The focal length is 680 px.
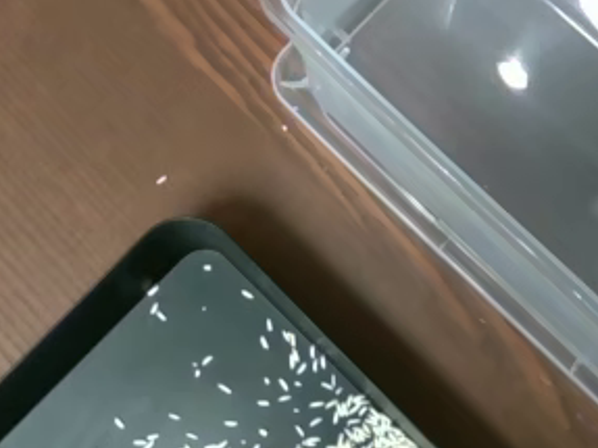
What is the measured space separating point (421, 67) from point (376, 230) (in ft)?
0.280

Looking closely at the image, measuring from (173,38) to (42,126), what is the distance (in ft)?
0.266

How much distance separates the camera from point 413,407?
1.048 ft

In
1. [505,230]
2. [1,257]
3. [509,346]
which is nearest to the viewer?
[505,230]

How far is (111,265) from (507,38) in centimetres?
22.8

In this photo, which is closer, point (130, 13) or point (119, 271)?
point (119, 271)

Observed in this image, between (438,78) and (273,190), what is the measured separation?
10.0 cm

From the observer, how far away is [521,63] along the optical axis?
1.118 ft

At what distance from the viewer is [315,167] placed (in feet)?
1.116

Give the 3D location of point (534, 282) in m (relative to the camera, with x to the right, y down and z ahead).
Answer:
(0.100, 0.025, 0.283)

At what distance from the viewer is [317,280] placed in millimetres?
332

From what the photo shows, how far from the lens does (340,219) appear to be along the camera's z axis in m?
0.336

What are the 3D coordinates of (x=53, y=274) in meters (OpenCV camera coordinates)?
(-0.124, 0.026, 0.342)

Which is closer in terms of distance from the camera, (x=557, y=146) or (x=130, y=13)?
(x=557, y=146)

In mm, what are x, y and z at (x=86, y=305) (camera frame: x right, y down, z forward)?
(-100, 39, 319)

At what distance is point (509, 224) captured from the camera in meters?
0.262

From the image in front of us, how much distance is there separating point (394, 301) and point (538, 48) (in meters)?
0.145

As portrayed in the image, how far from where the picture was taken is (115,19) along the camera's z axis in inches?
14.17

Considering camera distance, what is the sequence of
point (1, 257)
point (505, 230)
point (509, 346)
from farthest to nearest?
point (1, 257)
point (509, 346)
point (505, 230)

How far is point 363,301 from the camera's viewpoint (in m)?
0.329

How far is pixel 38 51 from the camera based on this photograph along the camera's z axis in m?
0.361

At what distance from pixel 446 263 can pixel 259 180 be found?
0.332ft

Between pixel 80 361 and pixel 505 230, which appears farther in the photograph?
pixel 80 361
